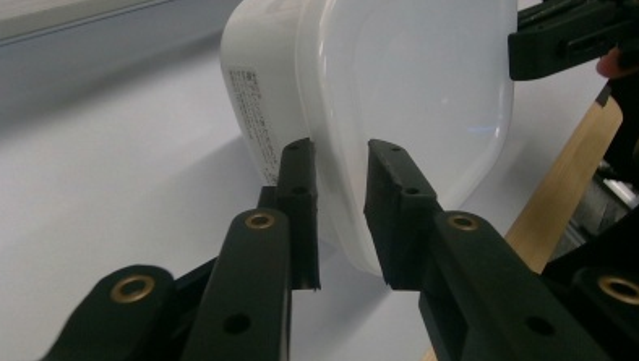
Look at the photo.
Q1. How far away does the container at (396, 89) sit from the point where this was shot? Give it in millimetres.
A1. 133 millimetres.

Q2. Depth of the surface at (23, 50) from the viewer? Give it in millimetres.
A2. 163 millimetres.

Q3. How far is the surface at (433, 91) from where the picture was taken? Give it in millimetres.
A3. 149 millimetres.

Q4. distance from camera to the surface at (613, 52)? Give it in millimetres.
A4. 173 millimetres.

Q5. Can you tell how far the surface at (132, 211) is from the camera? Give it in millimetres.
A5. 152 millimetres.

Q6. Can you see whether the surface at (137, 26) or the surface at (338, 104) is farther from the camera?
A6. The surface at (137, 26).

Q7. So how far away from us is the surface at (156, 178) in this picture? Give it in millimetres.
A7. 162 millimetres.

